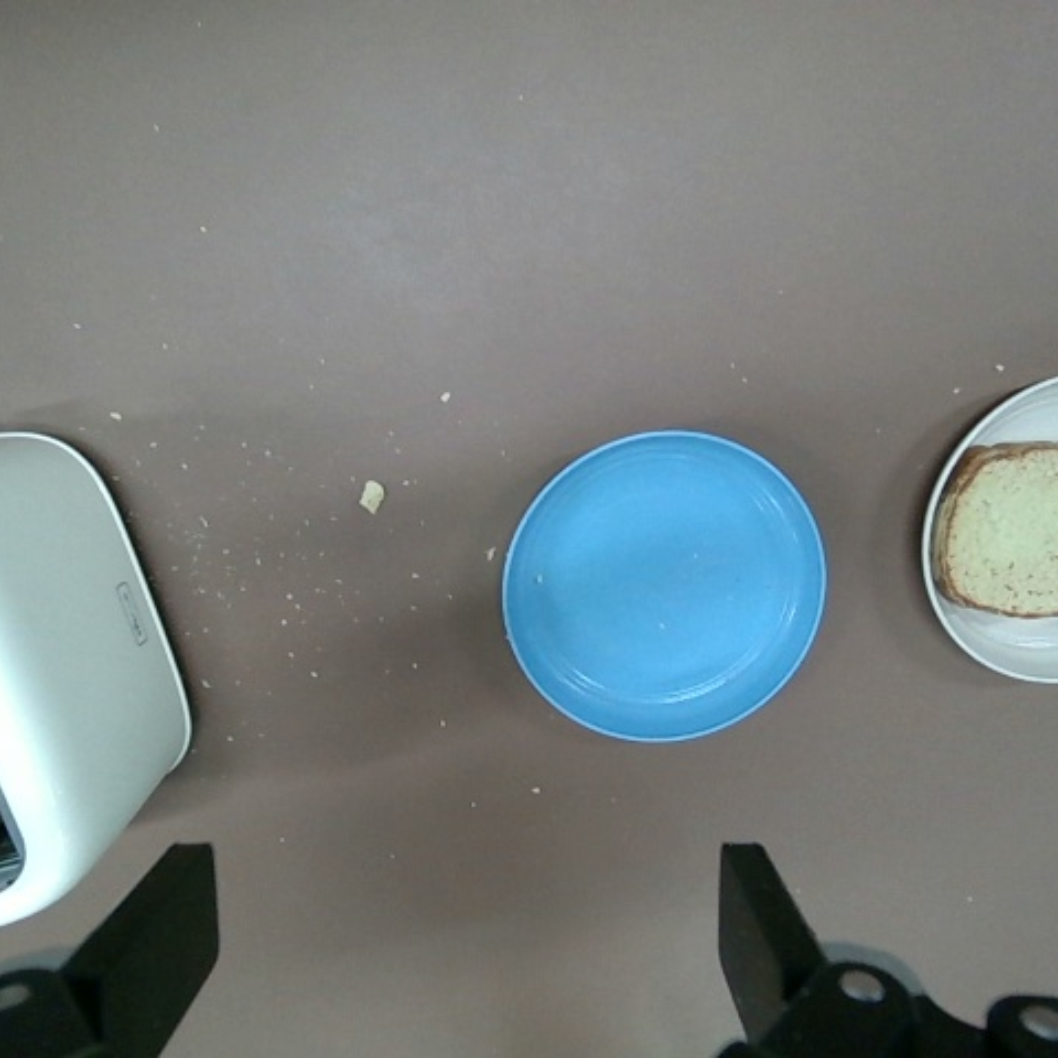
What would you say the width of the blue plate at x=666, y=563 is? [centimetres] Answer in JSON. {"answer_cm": 19.7}
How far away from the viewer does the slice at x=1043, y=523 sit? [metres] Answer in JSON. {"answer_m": 0.518}
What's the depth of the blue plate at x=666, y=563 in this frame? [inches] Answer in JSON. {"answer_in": 20.9}
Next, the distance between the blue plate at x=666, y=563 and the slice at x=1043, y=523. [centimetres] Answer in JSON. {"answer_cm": 23.1}
